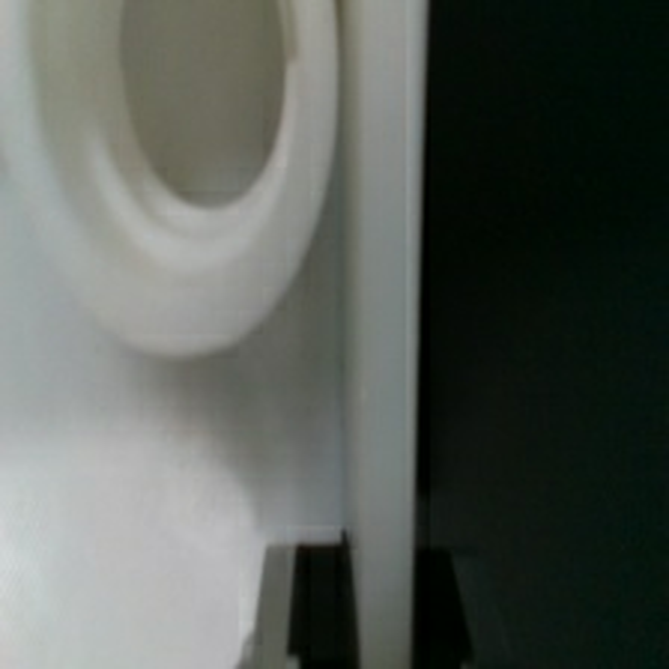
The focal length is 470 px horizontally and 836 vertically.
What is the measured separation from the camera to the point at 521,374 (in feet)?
0.412

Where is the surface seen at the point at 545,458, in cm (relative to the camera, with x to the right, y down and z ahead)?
(5.7, 2.0, 13.1)

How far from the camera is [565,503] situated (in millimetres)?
134

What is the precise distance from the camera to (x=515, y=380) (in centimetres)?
12.6

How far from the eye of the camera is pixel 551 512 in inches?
5.27

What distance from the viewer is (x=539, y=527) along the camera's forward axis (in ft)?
0.441

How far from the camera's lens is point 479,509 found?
0.431 feet

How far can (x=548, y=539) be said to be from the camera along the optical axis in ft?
0.444

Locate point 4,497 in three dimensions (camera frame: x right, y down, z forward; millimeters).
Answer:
(-70, 20, 98)

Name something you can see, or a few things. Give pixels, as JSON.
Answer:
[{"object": "round socket", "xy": [180, 291]}]

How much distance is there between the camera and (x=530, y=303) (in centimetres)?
12.2
